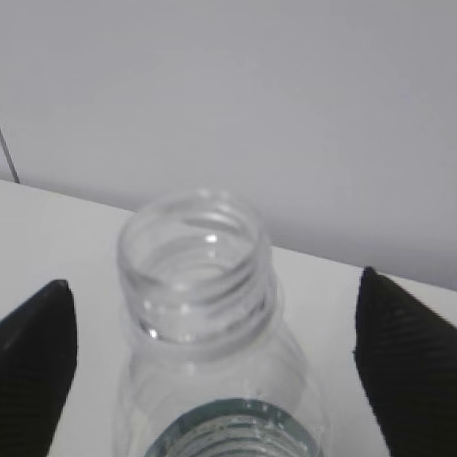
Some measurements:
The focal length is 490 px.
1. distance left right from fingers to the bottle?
0.2 cm to the right to line up with the bottle.
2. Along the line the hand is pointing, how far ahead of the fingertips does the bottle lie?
Close to 10.6 cm.
